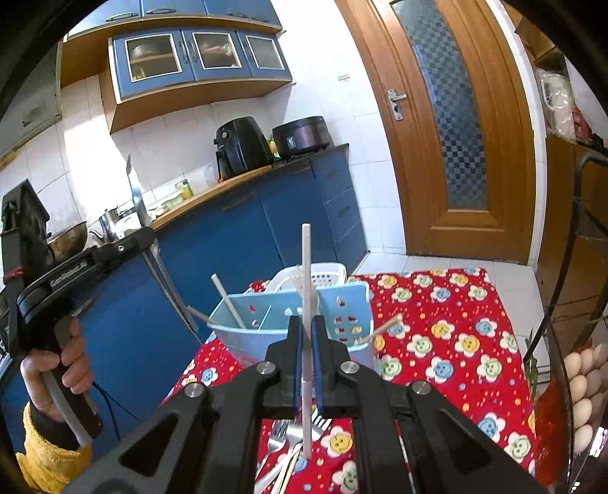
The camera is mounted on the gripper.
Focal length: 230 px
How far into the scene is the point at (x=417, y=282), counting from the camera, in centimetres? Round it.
42 centimetres
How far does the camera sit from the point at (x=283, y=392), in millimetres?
70 millimetres
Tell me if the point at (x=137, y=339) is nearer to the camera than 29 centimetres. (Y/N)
N
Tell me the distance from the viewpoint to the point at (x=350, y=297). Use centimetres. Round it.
26 centimetres
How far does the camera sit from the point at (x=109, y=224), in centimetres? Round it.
72 centimetres
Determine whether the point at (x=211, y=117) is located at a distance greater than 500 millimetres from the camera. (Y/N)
Y
